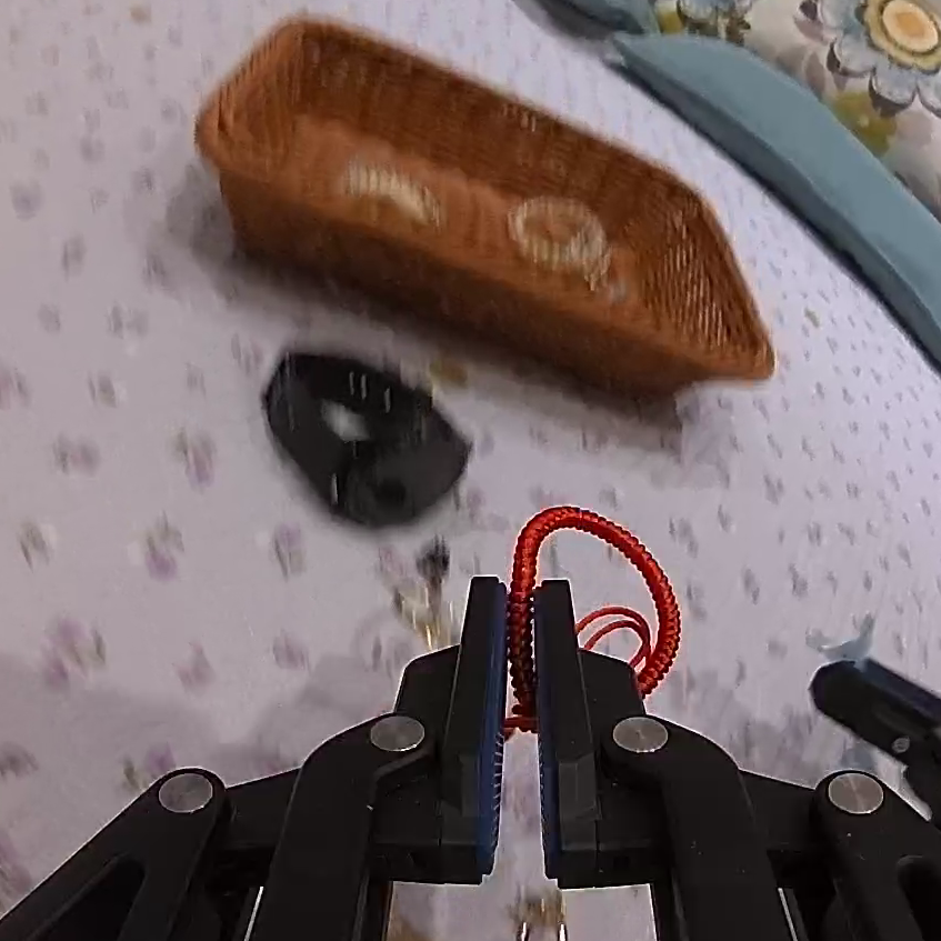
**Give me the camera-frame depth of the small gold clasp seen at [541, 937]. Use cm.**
I'd estimate 15cm.

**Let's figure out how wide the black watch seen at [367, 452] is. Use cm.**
7cm wide.

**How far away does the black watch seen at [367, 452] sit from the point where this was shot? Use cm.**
Around 20cm.

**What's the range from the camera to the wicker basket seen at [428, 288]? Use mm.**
Around 287mm.

